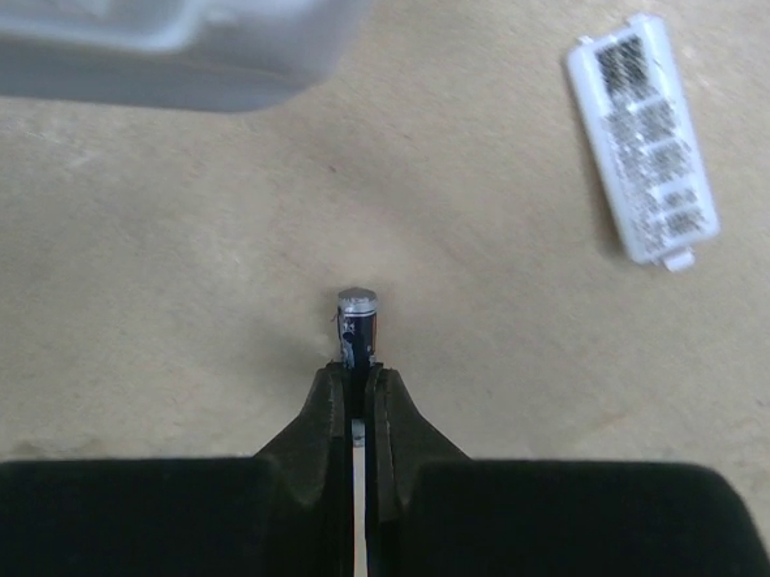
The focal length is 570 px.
Q: Looking at the white labelled cover @ [644, 137], how wide is it? Tell me briefly.
A: Roughly 25 millimeters.
Q: The white labelled cover @ [644, 137] — how long is it? Tell me briefly.
A: 61 millimeters.
Q: Say how far the white labelled cover @ [644, 137] is from the gripped battery @ [357, 317]. Tell me briefly.
A: Straight line: 82 millimeters.
